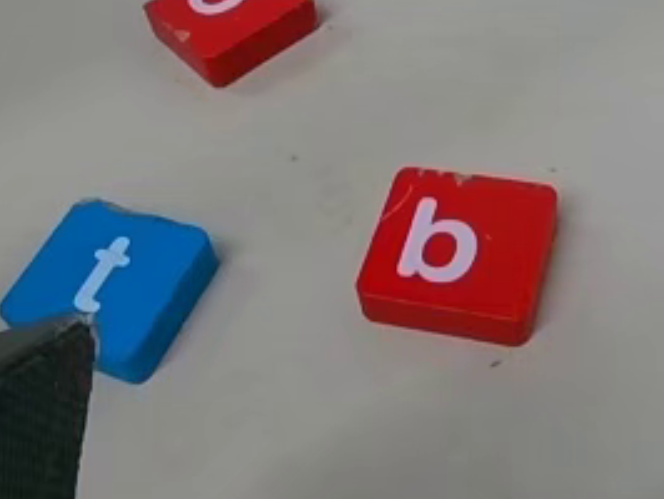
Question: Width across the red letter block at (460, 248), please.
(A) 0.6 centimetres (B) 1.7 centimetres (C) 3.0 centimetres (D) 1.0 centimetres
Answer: C

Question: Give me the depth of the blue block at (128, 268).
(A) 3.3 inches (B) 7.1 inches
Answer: B

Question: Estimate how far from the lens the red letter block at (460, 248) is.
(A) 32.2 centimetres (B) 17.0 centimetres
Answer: B

